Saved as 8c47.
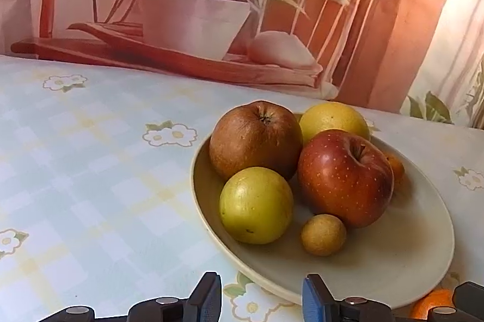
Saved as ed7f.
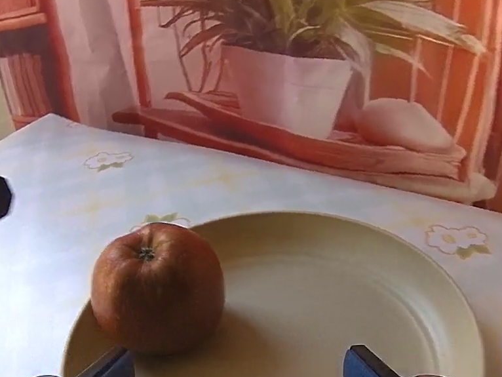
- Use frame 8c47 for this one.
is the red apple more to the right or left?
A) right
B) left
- A
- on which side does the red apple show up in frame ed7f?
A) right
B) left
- B
